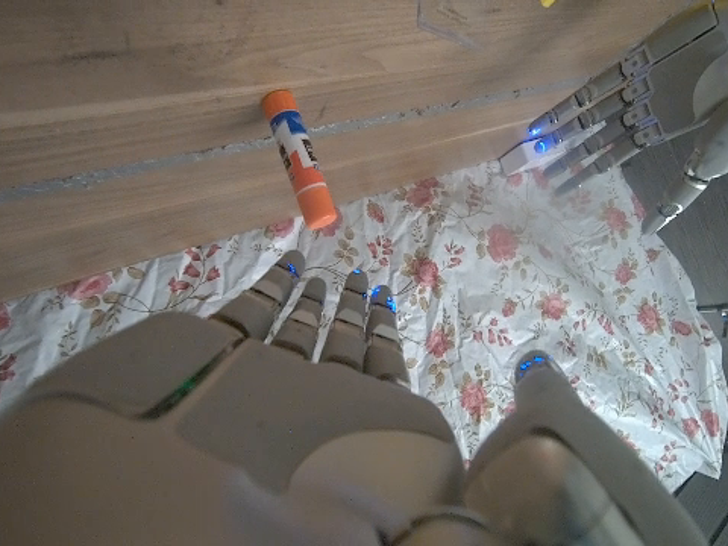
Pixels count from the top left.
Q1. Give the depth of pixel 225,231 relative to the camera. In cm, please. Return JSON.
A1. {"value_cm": 52.5}

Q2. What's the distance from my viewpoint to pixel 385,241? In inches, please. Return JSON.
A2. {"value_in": 25.5}

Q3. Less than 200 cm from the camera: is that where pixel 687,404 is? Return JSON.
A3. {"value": true}

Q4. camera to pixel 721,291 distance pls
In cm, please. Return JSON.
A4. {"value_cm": 160.8}

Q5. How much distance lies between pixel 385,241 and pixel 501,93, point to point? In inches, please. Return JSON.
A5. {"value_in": 11.4}

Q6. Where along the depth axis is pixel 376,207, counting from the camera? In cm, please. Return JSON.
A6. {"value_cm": 66.2}

